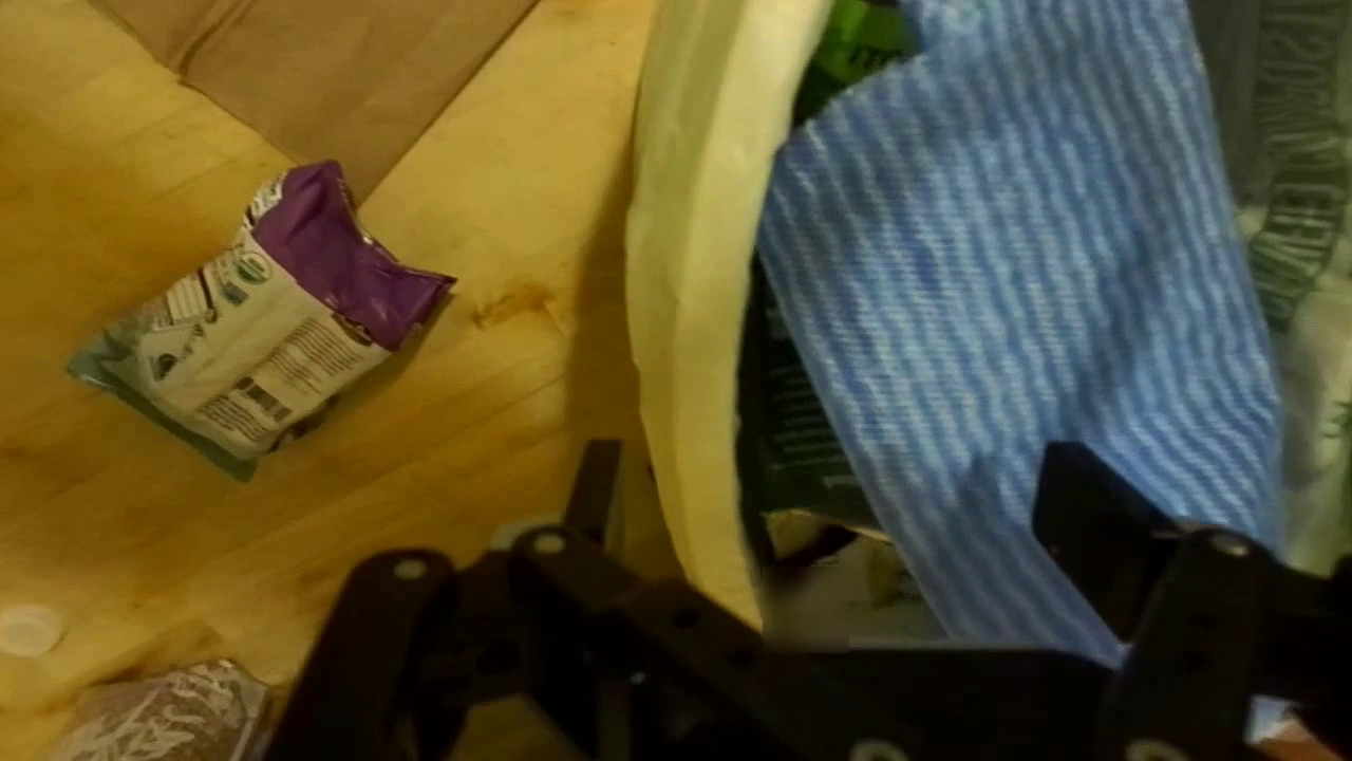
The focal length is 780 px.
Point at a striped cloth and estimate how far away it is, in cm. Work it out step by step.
Location: (1014, 264)
Opposite edges: (811, 378), (1248, 274)
Span in the image = sqrt((1248 - 811)**2 + (378 - 274)**2) = 449 px
Actual span ~ 10.8 cm
Distance from the camera = focal length * actual span / span in the image = 780 * 10.8 / 449 = 18.8 cm
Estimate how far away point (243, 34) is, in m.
0.306
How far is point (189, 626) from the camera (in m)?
0.418
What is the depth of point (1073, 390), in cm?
18.7
